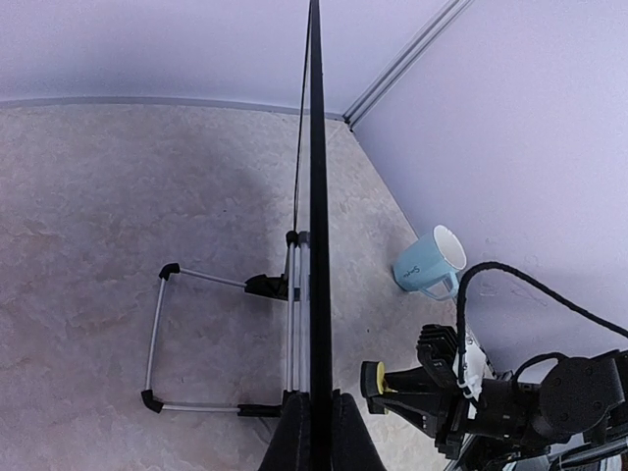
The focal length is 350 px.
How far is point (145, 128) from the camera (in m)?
0.451
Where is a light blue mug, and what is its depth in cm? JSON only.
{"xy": [430, 263], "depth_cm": 52.9}
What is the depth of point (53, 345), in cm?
25.0
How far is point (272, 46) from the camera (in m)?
0.549
